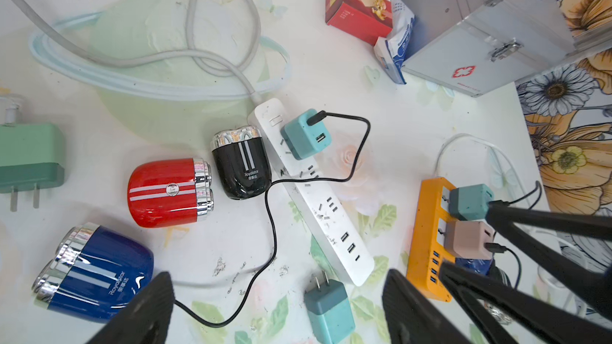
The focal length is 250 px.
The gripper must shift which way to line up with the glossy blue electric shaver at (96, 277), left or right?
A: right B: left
B
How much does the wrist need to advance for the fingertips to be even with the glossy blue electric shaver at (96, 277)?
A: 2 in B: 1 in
A
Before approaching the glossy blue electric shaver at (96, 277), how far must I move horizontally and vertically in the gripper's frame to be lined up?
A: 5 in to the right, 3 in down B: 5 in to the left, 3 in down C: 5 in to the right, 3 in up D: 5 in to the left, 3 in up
B
